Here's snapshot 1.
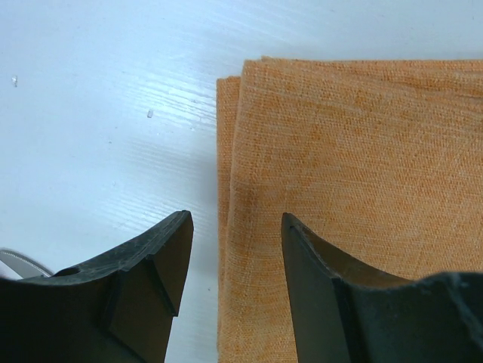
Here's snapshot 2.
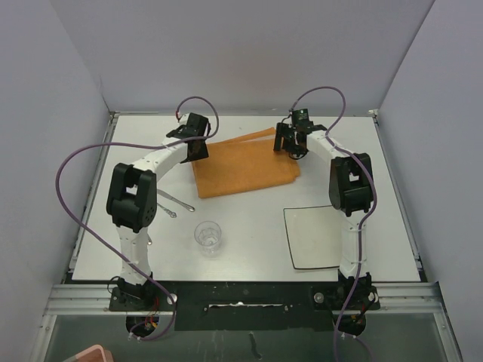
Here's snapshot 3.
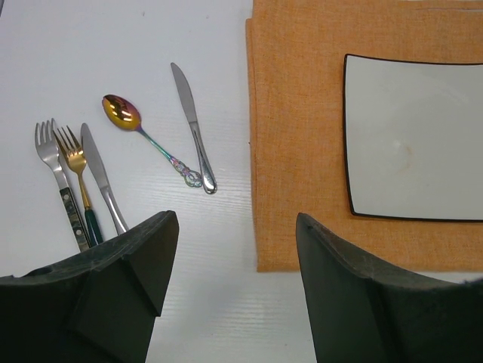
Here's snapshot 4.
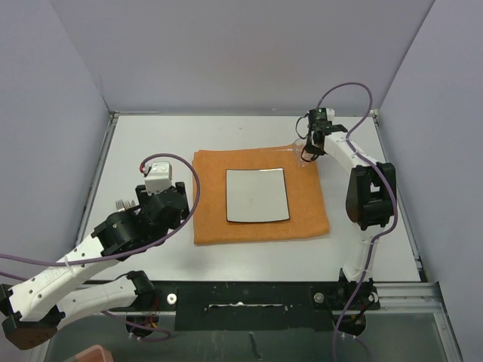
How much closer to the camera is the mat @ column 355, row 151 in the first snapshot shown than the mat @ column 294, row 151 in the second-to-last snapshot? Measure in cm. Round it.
20
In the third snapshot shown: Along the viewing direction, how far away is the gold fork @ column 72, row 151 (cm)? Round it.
37
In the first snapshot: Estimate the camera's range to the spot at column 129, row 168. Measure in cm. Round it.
20
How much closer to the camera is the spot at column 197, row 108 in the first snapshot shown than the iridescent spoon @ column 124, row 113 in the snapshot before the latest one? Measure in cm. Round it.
18
